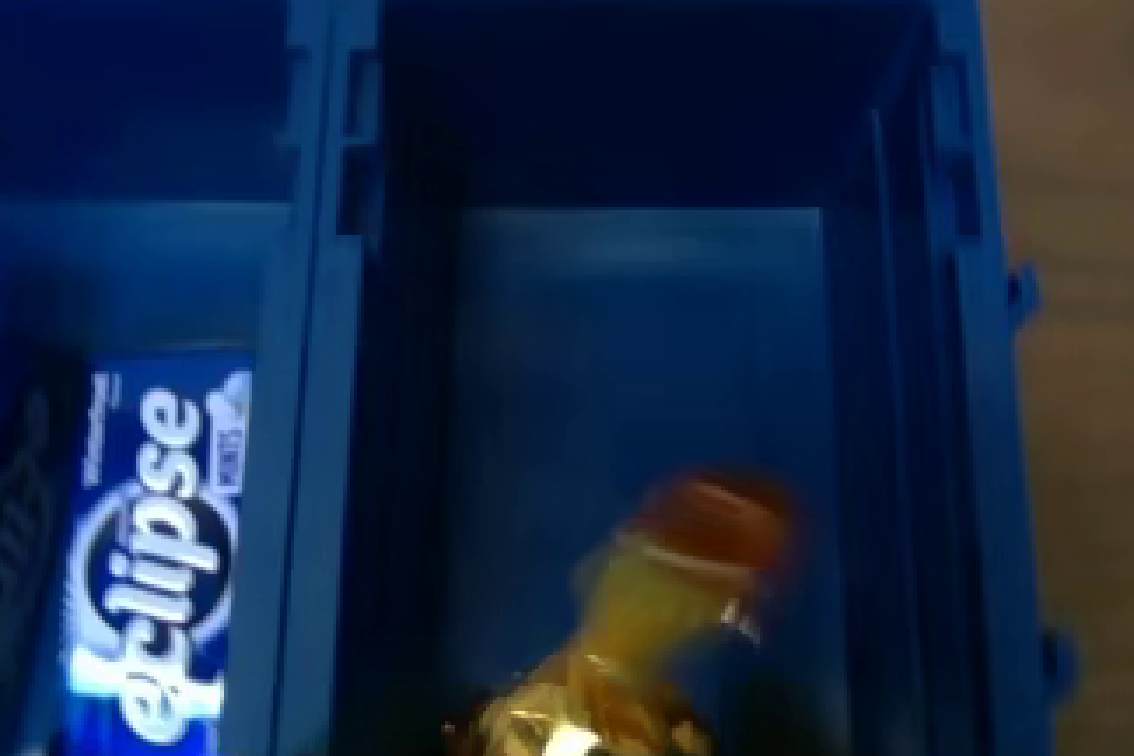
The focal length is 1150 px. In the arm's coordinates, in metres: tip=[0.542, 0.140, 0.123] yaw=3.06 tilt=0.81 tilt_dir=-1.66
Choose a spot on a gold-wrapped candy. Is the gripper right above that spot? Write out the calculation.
Gold-wrapped candy: at (593, 747)
Spot straight below the gripper: (606, 667)
Gap right in the image ≈ -0.002 m
Gap up in the image ≈ -0.006 m
Image right, in the arm's axes = (cos(yaw), sin(yaw)) = (cos(3.06), sin(3.06)) = (-0.997, 0.082)
Image up, in the arm's axes = (-sin(yaw), cos(yaw)) = (-0.082, -0.997)
Move = gap right × image right + gap up × image up = -0.002 × (-0.997, 0.082) + (-0.006) × (-0.082, -0.997) = (0.002, 0.006) m
Goal = tip + move = (0.542, 0.140) + (0.002, 0.006) = (0.544, 0.146) m
Distance to move = √(0.002² + 0.006²) = 0.006 m
Lined up (within 0.02 m)? 0.006 < 0.02, so yes
